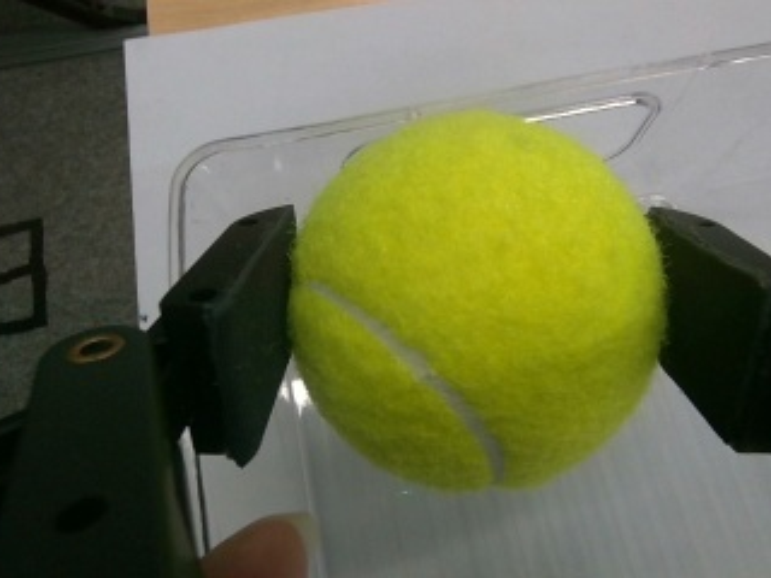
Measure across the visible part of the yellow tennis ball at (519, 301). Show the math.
Physical size ≈ 6.6 cm
Edge pixels: (292, 301), (663, 301)
Apparent size = 663 - 292 = 371 px
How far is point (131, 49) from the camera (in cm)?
21.9
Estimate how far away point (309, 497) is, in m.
0.16
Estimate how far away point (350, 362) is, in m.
0.09
